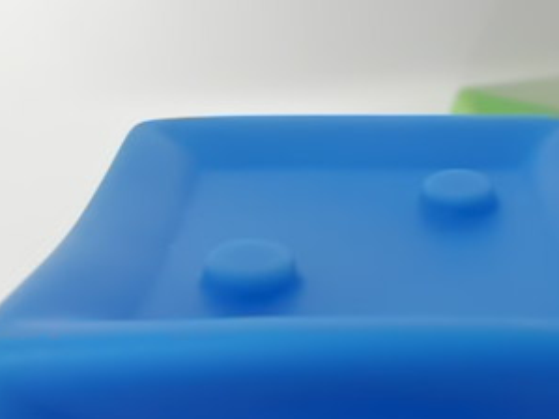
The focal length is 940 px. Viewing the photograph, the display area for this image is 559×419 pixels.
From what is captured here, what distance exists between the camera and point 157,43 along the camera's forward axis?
0.832ft

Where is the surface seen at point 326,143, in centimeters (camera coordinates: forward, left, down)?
(10.4, -0.5, -0.7)

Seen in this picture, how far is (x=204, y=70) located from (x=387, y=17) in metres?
0.051

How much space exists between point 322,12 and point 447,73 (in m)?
0.037

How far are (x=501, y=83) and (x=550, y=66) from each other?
1.4cm

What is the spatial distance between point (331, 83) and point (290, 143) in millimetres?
151

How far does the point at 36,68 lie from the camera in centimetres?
26.0

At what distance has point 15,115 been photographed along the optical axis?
0.871 ft

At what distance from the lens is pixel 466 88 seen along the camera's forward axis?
0.814ft

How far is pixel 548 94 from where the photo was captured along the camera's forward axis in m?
0.247

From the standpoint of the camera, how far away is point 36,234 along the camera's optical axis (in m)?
0.278

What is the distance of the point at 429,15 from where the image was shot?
24.2cm

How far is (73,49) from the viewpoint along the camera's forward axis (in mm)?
257

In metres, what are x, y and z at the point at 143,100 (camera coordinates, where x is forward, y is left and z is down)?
(0.260, 0.037, -0.030)

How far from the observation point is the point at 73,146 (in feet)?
0.876

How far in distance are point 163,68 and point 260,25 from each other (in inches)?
1.14

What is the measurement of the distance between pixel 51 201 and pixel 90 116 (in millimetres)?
28

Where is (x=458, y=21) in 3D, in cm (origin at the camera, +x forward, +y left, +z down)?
(24.2, -4.7, -4.9)
